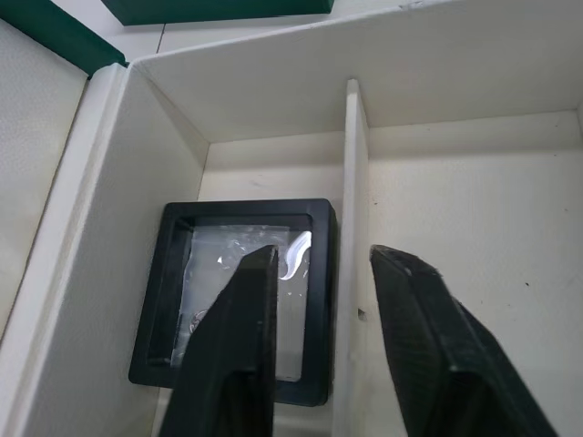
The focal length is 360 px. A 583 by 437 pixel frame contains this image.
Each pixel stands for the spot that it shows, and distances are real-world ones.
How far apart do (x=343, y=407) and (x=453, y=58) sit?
105 millimetres

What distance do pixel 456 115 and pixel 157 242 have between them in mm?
123

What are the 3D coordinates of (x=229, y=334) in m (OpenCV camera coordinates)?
(-0.011, 0.021, 0.064)

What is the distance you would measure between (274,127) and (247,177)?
0.025m

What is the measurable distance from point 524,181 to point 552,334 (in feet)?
0.167

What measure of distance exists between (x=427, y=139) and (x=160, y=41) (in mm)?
185

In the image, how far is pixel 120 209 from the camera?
12.5 cm

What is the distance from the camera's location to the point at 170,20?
228 mm

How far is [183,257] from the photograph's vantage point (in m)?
0.142

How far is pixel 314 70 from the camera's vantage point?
0.120 meters

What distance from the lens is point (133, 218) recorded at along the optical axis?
0.424ft

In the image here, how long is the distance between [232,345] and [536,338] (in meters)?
0.097

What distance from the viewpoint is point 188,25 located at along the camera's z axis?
22.5cm

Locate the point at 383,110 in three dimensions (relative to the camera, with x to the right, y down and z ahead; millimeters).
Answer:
(35, -40, 133)

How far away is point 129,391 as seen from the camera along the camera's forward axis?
0.400 ft

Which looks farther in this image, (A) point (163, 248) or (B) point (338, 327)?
(A) point (163, 248)

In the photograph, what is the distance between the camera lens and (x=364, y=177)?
0.423 ft

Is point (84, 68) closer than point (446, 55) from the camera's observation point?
No

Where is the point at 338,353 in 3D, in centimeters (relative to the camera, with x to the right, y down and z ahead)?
(1.2, 3.5, 9.4)

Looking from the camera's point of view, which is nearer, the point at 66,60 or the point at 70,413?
the point at 70,413

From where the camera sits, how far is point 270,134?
155 mm
